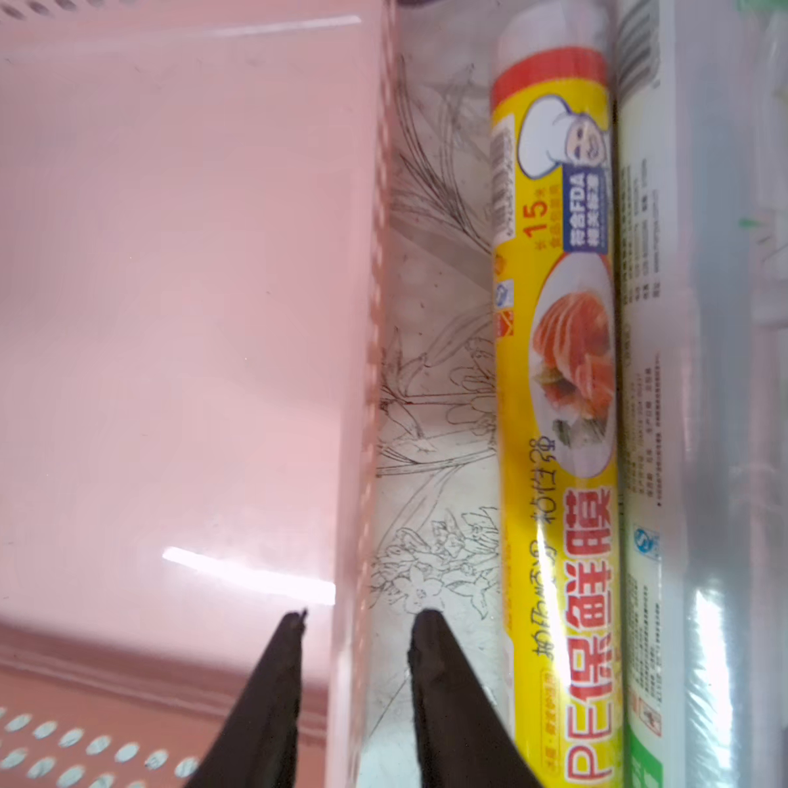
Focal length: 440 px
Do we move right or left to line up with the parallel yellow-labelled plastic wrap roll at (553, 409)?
right
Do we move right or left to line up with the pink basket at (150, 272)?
left
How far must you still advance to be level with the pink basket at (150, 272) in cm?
15.5
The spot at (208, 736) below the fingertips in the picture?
yes
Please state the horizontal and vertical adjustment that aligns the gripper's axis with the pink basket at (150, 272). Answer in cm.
left by 10.5, up by 3.8
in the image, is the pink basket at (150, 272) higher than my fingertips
yes
